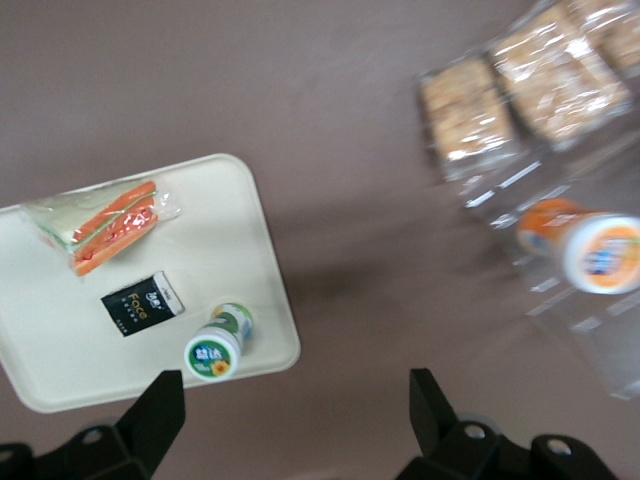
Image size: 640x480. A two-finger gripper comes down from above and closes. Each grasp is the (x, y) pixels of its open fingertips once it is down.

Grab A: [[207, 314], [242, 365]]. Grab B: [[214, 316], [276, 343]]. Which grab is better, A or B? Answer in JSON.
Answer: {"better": "A", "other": "finger_hits_object"}

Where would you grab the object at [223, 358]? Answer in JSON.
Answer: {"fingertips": [[188, 327], [250, 361]]}

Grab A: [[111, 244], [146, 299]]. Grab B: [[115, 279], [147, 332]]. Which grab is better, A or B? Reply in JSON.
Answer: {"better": "B", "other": "finger_hits_object"}

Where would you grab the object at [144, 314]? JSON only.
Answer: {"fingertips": [[134, 272], [151, 330]]}

